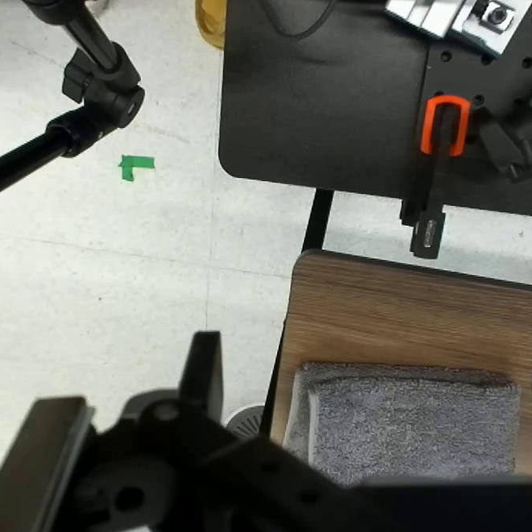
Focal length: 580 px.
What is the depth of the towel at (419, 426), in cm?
46.4
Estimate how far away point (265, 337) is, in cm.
131.5
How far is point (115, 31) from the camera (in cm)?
112.6
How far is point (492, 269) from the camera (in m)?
1.173
